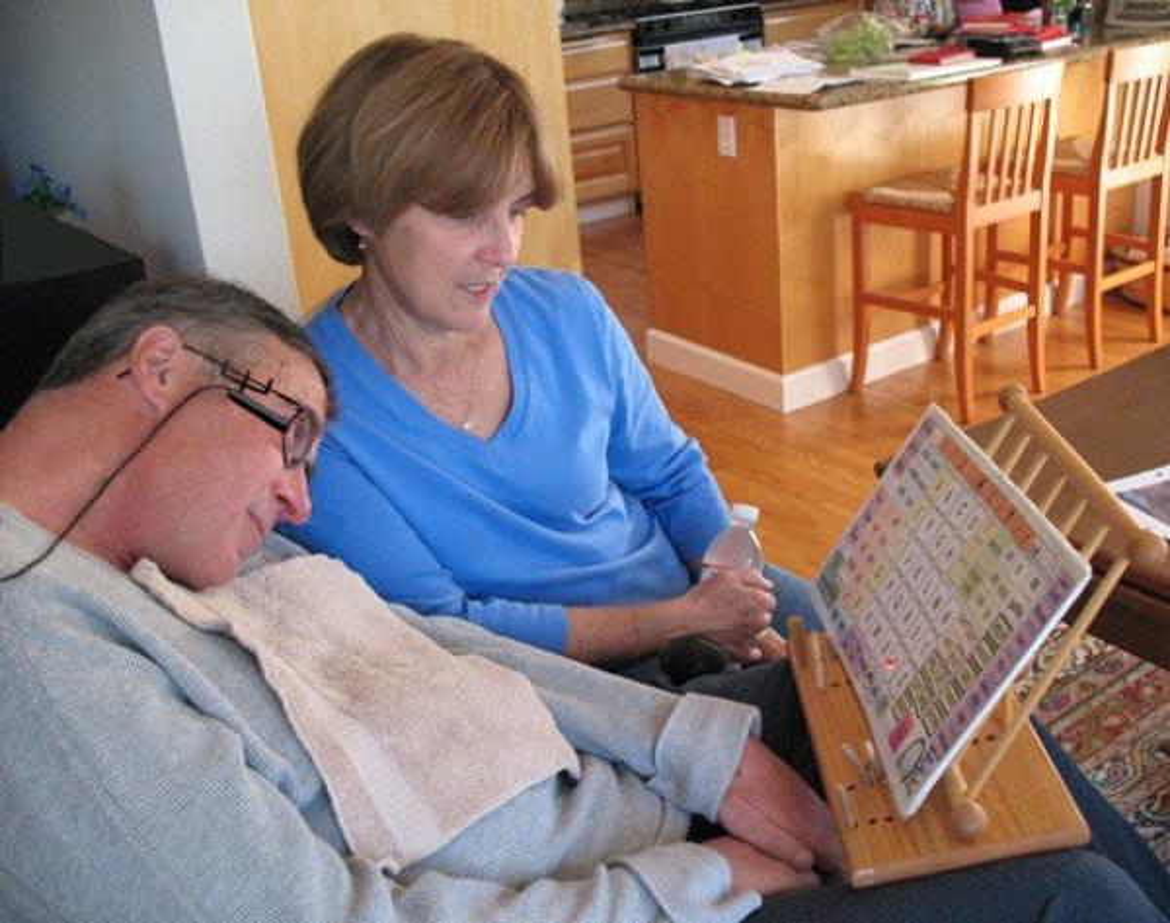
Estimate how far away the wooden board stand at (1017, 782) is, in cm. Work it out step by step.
Edges: (797, 621), (865, 886)
Real span ≈ 22.5 cm
Apparent span = sqrt((865 - 797)^2 + (886 - 621)^2) = 274 px
Focal length ≈ 1210 px
Depth = focal length * real span / apparent span = 1210 * 22.5 / 274 = 99.4 cm
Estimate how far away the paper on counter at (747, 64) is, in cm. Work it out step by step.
Edges: (695, 76), (816, 60)
Real span ≈ 35.2 cm
Apparent span = sqrt((816 - 695)^2 + (76 - 60)^2) = 122 px
Depth = focal length * real span / apparent span = 1210 * 35.2 / 122 = 349.1 cm
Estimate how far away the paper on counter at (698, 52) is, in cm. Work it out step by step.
Edges: (663, 58), (742, 44)
Real span ≈ 37.3 cm
Apparent span = sqrt((742 - 663)^2 + (58 - 44)^2) = 80 px
Depth = focal length * real span / apparent span = 1210 * 37.3 / 80 = 564.2 cm
